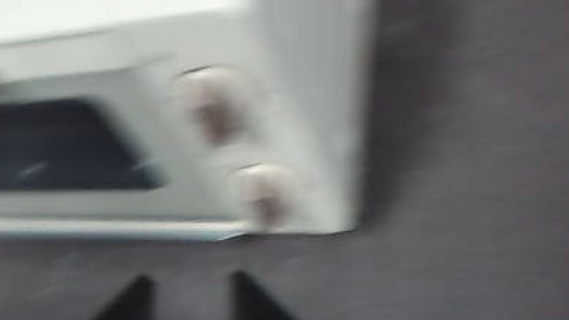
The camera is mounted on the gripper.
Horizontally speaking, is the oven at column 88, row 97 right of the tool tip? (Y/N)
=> N
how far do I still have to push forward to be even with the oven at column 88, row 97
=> Looks like 215 millimetres.
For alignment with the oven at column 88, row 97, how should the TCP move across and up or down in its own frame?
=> Shift 51 millimetres to the left and 33 millimetres down.
